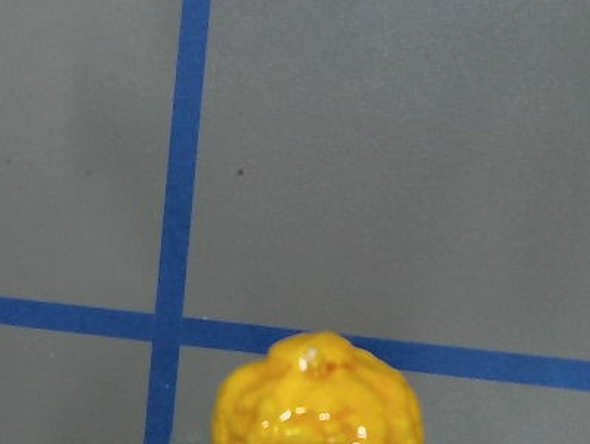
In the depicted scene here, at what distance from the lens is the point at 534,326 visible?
0.765 ft

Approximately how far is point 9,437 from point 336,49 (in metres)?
0.181

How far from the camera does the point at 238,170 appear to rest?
235 mm

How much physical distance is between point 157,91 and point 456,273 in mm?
120

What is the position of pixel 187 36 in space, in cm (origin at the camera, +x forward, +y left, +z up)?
(23.2, 3.7, 6.4)

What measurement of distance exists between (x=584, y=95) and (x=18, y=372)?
21.8cm

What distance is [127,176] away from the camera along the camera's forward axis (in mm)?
237

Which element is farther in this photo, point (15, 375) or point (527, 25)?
point (15, 375)

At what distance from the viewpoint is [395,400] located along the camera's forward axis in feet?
0.541

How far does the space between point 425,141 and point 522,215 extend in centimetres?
4.0

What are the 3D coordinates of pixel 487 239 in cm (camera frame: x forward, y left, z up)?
(23.2, -6.4, -0.5)

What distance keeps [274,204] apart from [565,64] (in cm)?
10.7

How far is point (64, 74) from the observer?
0.236 metres

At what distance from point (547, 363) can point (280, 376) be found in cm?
11.1

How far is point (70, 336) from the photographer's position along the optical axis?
24.3 centimetres

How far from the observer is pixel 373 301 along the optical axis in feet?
0.774

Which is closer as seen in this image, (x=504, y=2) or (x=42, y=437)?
(x=504, y=2)

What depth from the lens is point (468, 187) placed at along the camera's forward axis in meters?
0.231

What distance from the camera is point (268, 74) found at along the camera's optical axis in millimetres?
232

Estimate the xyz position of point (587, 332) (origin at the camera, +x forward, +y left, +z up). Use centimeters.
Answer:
(23.2, -9.6, -3.6)
